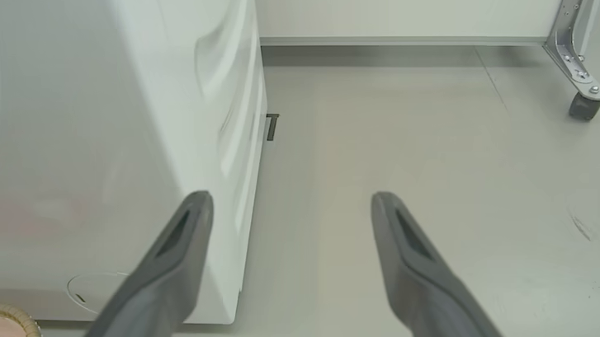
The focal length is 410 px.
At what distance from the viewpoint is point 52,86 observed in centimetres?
22.9

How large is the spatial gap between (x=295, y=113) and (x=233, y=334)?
440 millimetres

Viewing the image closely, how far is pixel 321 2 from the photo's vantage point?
2.503 feet

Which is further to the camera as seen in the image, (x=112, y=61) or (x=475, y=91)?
(x=475, y=91)

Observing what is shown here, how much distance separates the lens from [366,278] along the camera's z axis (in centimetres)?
49.4

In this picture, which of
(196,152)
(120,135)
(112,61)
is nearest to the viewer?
(112,61)

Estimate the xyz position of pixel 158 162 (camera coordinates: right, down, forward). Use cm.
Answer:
(-9.7, -0.4, 26.7)

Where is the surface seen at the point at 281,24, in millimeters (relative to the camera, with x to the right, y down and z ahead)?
(-38, -276, 793)

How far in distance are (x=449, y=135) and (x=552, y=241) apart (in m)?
0.237

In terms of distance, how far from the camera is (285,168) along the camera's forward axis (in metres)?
0.652

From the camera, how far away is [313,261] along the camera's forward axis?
1.693 feet

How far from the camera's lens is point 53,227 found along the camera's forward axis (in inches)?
12.15

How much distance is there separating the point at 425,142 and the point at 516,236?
0.704 feet

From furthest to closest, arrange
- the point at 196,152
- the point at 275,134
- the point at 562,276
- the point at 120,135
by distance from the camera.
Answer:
the point at 275,134
the point at 562,276
the point at 196,152
the point at 120,135

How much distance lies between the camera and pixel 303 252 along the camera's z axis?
20.74 inches

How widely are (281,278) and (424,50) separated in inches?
25.39

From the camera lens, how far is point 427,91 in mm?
798

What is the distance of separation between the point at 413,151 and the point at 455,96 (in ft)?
0.608

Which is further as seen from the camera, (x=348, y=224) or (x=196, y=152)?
(x=348, y=224)

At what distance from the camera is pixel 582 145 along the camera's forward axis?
0.664 meters

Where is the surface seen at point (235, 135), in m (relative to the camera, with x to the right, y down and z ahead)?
(-0.079, -0.040, 0.484)

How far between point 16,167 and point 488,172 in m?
0.600

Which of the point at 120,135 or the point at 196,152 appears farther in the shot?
the point at 196,152
